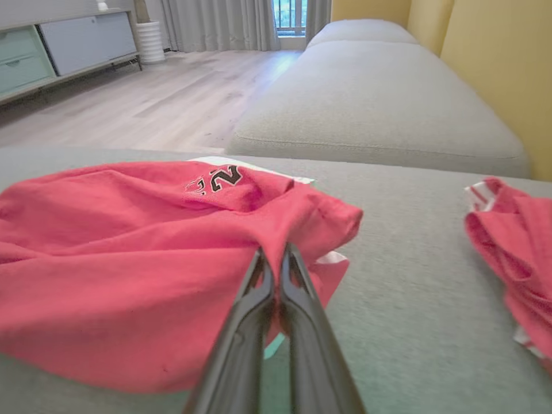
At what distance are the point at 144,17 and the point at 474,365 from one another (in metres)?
3.722

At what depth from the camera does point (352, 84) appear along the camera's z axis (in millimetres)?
676

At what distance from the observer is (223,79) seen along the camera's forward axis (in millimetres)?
2334

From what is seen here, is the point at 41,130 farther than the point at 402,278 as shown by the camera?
Yes

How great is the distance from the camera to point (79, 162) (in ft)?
1.288

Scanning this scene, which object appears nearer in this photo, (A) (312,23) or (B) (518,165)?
(B) (518,165)

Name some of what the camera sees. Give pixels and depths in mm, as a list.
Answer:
- garment [95, 270]: 141 mm

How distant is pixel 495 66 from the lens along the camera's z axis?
713 millimetres

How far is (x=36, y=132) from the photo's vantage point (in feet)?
5.163

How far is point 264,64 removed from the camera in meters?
2.755

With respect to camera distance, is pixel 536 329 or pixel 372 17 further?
pixel 372 17

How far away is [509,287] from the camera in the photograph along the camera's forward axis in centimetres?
16.9

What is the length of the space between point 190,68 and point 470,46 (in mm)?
2444

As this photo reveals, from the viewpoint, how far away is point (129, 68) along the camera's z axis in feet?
9.503

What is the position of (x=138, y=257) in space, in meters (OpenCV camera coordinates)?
(-0.067, 0.025, 0.135)

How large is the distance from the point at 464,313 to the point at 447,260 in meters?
0.047

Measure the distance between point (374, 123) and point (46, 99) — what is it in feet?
8.340

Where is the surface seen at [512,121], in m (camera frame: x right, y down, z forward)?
(0.488, -0.177, 0.588)
